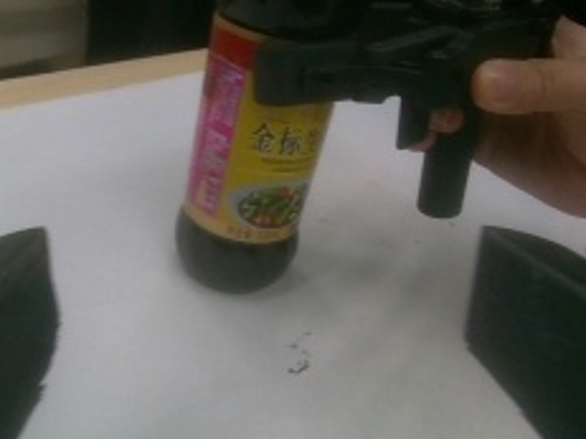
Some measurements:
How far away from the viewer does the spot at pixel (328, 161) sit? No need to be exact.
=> ~0.46 meters.
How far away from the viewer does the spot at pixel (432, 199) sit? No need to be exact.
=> ~0.30 meters.
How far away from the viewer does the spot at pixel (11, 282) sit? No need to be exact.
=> ~0.07 meters.
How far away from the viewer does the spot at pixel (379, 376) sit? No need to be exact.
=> ~0.26 meters.
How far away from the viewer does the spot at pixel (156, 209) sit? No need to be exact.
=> ~0.33 meters.
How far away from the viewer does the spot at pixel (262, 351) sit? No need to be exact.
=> ~0.26 meters.
